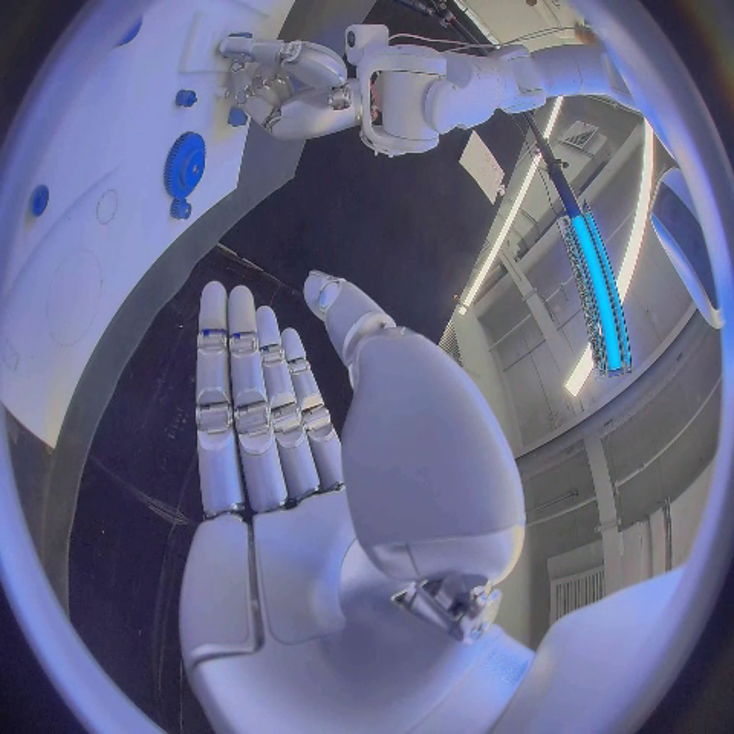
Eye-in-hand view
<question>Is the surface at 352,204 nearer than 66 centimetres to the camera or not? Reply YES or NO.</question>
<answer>NO.</answer>
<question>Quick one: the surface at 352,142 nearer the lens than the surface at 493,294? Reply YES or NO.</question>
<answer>YES.</answer>
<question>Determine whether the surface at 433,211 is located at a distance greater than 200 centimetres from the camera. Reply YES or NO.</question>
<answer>NO.</answer>
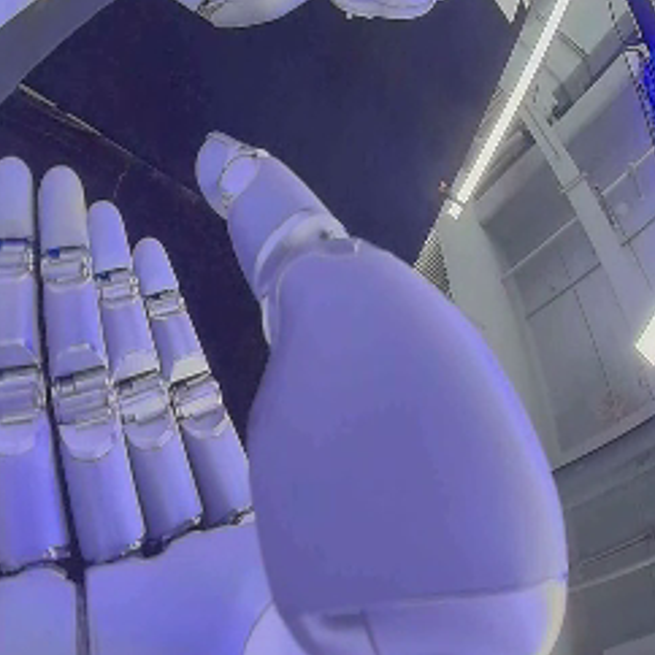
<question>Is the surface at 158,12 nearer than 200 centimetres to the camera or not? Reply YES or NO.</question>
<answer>YES.</answer>
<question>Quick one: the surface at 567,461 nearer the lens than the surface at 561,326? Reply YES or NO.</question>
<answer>YES.</answer>
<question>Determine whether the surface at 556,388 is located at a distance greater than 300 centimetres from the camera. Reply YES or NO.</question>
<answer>NO.</answer>
